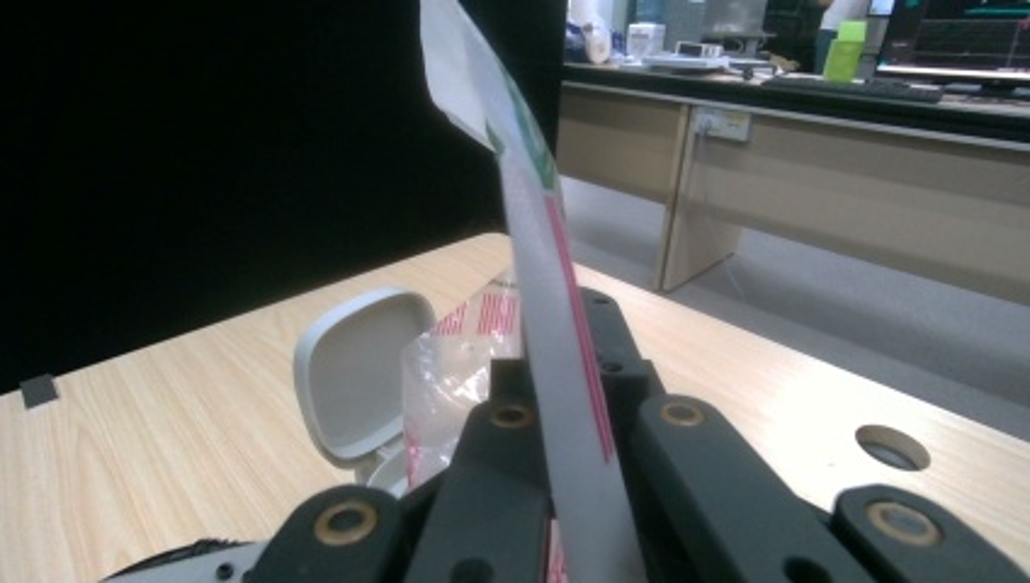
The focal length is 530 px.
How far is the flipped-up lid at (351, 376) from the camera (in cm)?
23.9
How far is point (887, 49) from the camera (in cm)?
164.9
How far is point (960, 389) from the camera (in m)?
1.53
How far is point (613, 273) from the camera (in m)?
2.05
